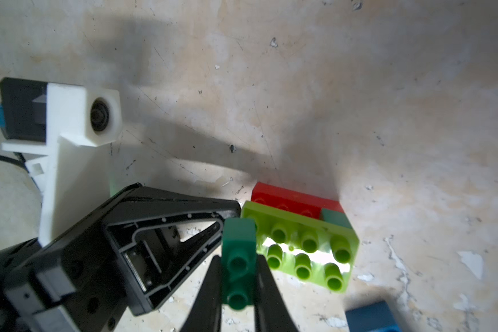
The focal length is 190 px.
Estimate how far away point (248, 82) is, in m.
0.150
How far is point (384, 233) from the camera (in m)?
0.138
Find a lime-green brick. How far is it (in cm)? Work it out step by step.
Position in the image: (309, 248)
Endpoints: (288, 273), (303, 215)
Apparent span = √((303 - 288)² + (273 - 215)²) = 60 px
Physical span ≈ 3.2 cm
Distance = focal length · physical span / apparent span = 190 · 3.2 / 60 = 10.1 cm
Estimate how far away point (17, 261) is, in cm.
11.6
